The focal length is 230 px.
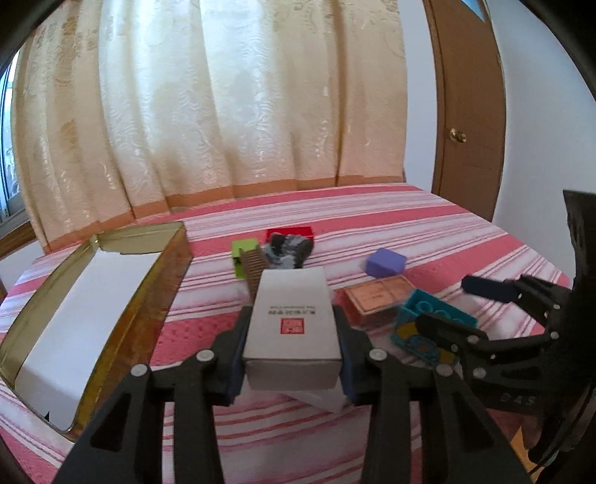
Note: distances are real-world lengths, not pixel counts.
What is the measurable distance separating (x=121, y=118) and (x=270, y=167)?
0.36 meters

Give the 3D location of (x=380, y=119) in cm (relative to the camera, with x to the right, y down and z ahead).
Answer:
(23.8, -36.2, 49.6)

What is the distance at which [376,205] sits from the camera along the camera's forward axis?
454 millimetres

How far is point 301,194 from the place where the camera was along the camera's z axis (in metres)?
0.53

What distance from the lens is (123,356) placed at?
12.2 cm

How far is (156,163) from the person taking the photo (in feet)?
1.35

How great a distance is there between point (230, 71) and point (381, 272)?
474mm

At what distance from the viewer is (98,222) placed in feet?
1.29

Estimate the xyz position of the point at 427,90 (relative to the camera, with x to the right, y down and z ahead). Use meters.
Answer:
(0.493, -0.599, 0.555)

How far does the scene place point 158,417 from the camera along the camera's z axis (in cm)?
5.4

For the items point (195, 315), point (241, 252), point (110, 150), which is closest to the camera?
point (195, 315)

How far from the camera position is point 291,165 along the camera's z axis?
50.8 cm

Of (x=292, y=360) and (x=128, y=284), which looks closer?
(x=292, y=360)

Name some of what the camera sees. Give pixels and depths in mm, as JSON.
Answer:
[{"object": "white carton", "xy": [294, 328], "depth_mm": 98}, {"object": "gold tin", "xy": [149, 298], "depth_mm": 175}]

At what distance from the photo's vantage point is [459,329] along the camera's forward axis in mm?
104

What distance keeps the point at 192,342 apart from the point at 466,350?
20.5 cm

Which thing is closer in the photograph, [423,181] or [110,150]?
[110,150]

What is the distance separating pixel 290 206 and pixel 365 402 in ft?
1.37
